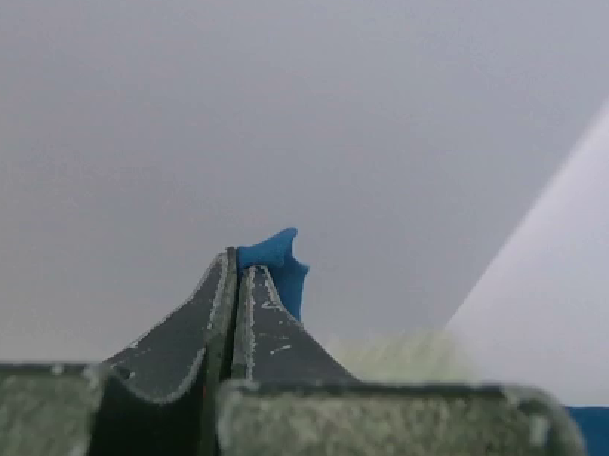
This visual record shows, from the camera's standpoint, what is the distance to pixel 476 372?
0.974 meters

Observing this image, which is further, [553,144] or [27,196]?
[553,144]

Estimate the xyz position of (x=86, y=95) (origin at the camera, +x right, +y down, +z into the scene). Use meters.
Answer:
(-0.172, -0.105, 0.443)

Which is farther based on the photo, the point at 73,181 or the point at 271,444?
the point at 73,181

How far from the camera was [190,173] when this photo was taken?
0.545 metres

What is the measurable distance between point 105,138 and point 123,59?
2.84 inches

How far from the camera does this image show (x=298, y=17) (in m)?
0.492

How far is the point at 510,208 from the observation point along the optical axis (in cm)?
87.4

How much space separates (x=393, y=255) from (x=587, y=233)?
27.6 cm

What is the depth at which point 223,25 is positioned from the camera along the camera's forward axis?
1.517ft

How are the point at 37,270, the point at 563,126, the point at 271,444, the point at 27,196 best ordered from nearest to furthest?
the point at 271,444, the point at 27,196, the point at 37,270, the point at 563,126

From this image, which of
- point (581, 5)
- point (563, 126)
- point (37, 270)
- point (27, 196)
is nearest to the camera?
point (27, 196)

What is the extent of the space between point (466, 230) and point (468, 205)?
2.14 inches

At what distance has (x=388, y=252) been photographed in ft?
2.627

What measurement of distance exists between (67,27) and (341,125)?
0.951ft

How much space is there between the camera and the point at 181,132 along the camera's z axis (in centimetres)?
50.9

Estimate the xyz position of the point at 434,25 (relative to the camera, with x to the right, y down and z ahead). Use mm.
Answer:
(129, -201, 574)

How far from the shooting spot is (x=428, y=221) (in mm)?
793

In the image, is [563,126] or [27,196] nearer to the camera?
[27,196]

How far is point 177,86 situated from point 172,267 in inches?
8.55

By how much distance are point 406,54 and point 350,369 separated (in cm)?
47.7

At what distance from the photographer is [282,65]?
1.688ft

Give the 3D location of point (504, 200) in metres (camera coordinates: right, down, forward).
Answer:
(0.286, -0.040, 0.851)
